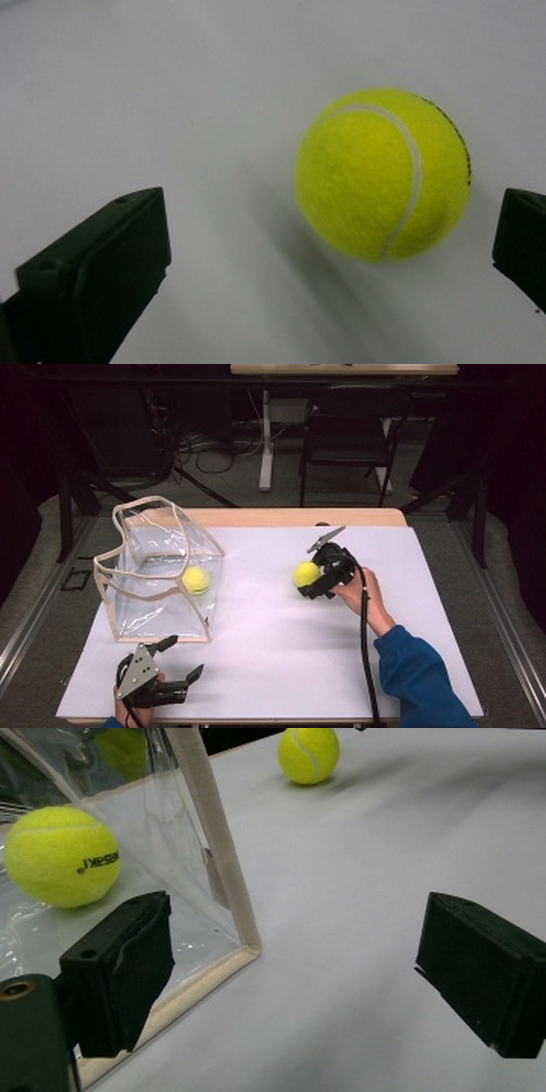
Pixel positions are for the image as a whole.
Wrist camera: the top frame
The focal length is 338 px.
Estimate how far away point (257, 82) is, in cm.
18.5
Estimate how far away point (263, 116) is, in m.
0.18
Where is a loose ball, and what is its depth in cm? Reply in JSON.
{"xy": [384, 174], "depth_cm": 10.3}
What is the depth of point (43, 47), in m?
0.19
